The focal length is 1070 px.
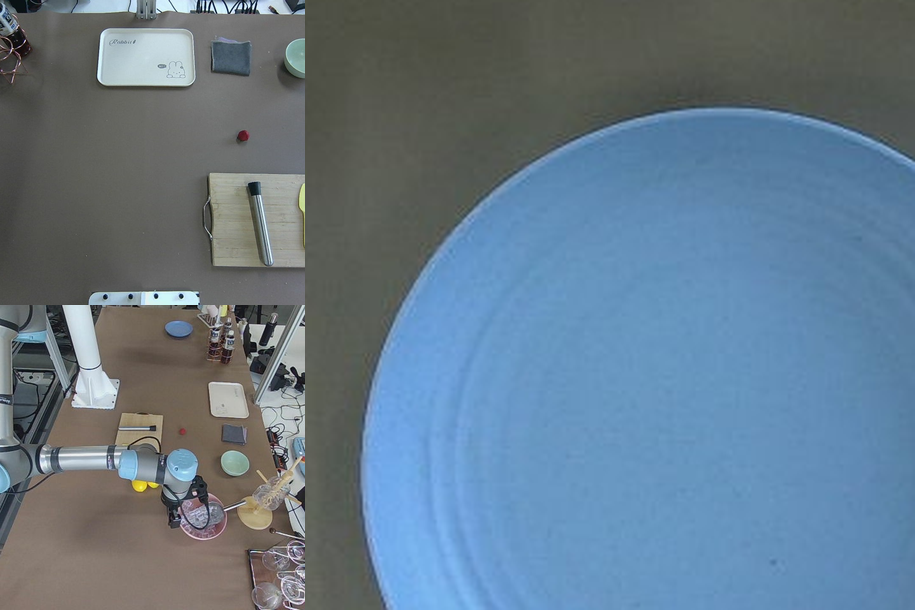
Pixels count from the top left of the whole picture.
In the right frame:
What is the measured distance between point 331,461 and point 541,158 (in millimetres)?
124

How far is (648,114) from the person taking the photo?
36.8cm

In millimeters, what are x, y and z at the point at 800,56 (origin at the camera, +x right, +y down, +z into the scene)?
(65, -85, 361)

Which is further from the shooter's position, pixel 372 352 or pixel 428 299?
pixel 372 352

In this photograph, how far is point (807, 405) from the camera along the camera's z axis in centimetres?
35.3

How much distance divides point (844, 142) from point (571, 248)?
97 millimetres

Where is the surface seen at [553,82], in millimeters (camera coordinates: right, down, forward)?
(-19, -76, 373)

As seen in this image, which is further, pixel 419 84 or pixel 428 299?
pixel 419 84

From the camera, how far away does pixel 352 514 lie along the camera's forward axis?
37.6 cm

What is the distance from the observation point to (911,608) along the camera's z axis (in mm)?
341

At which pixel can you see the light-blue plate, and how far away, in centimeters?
[724, 467], 35.6 centimeters

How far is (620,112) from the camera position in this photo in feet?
1.211

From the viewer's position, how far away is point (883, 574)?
1.132 ft

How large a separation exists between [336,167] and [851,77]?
179mm

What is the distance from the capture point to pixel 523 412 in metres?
0.365

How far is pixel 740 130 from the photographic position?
345 mm

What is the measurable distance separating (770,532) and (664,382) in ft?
0.200
